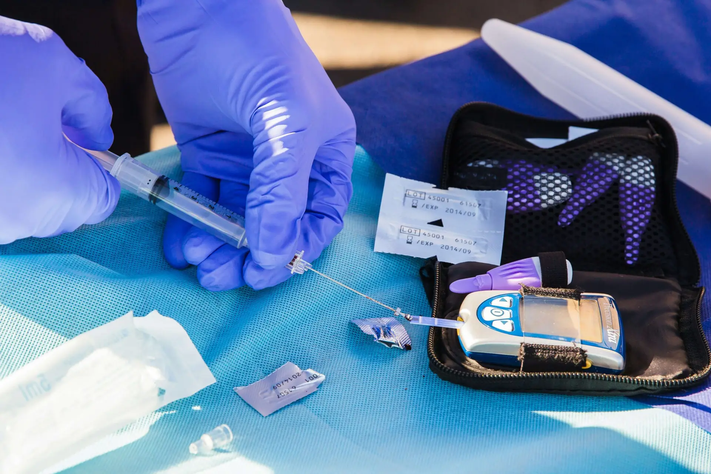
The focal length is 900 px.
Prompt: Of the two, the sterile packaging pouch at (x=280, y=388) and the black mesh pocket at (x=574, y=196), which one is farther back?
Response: black mesh pocket

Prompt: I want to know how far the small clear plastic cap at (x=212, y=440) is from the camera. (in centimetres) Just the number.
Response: 35.6

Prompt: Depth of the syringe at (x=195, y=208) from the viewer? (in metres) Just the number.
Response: 0.396

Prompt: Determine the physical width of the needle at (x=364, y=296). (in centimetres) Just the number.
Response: 0.1

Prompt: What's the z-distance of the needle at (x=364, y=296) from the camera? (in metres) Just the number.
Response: 0.407

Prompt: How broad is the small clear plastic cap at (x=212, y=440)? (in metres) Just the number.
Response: 0.007

